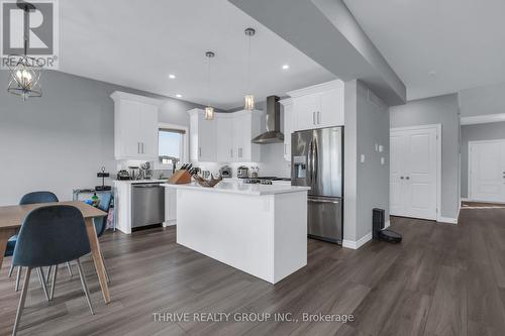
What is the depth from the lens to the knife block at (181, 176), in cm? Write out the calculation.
Opposite edges: (168, 179), (191, 179)
Physical size across the view ≈ 33.6 cm
Size in the image = 191 - 168 = 23 px
Focal length ≈ 240 px
Distance = focal length × physical size / size in the image = 240 × 33.6 / 23 = 350.6 cm
